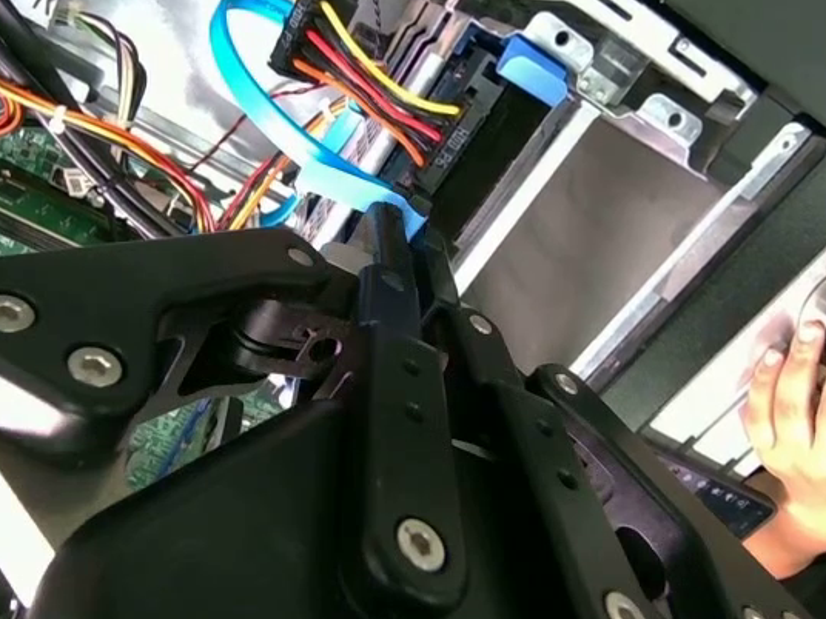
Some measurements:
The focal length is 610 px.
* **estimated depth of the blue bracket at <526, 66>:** 14 cm.
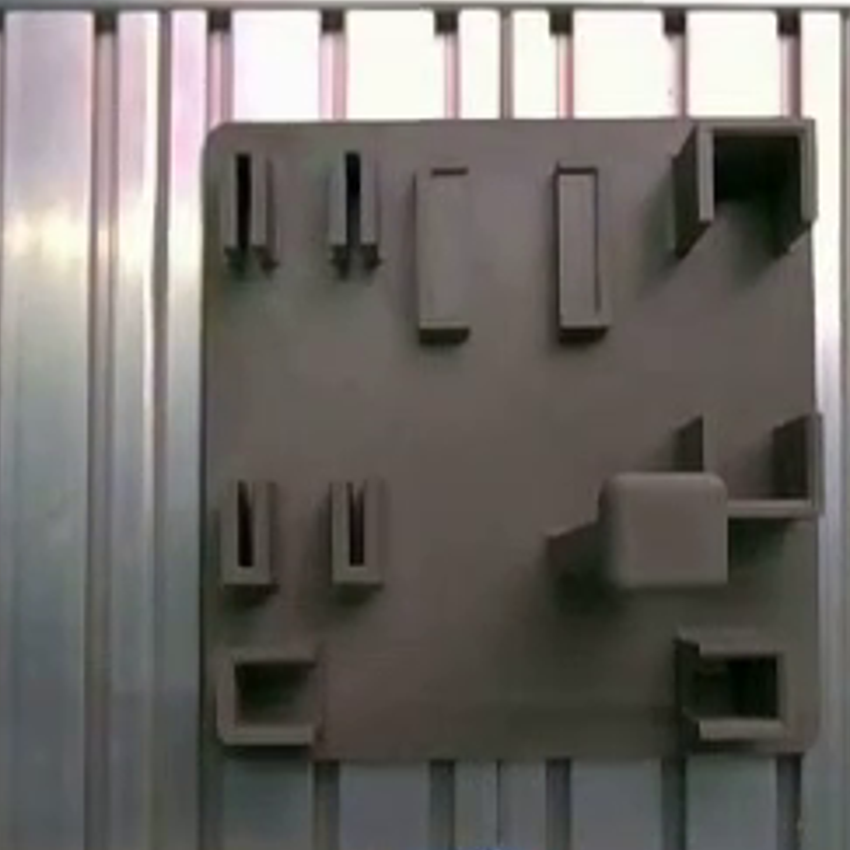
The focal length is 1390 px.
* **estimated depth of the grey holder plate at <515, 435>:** 47 cm.
